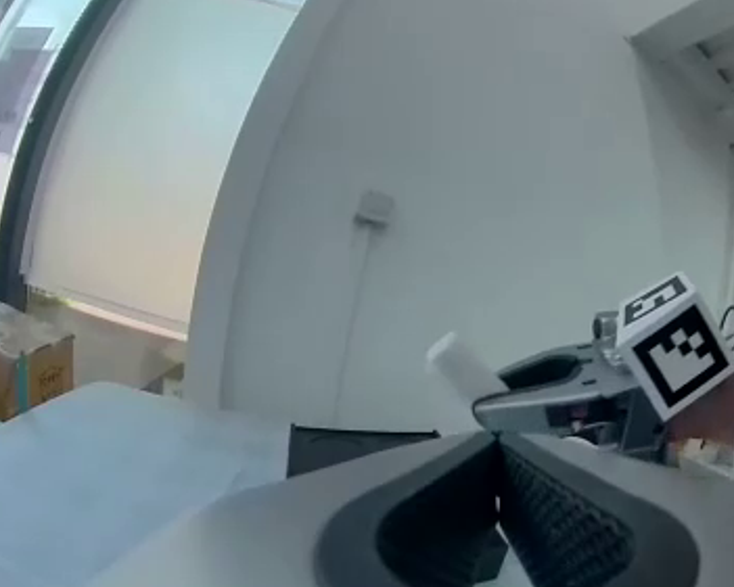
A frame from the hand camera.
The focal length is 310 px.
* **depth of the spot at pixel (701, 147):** 100.2 cm
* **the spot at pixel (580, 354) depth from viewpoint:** 22.8 cm
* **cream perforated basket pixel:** not visible
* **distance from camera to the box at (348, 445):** 47.6 cm
